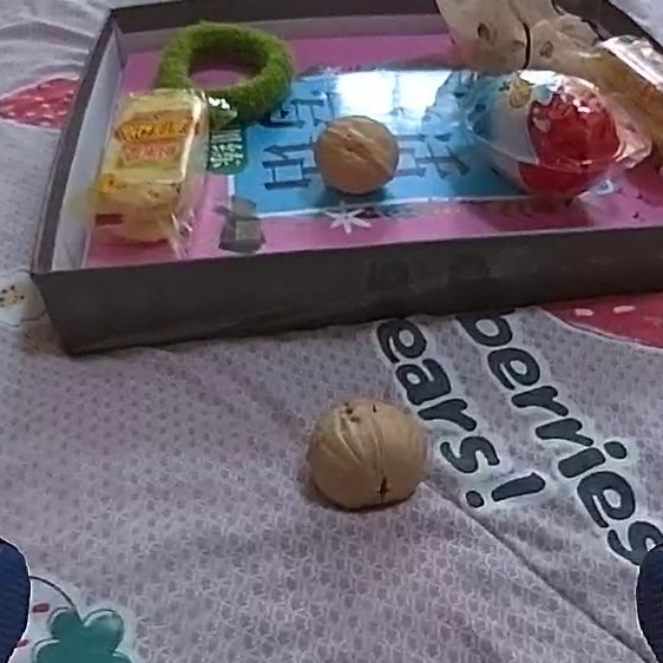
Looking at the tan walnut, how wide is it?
Probably around 34mm.
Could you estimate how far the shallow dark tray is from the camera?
Approximately 251mm.
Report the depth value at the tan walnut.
I'd say 193mm.
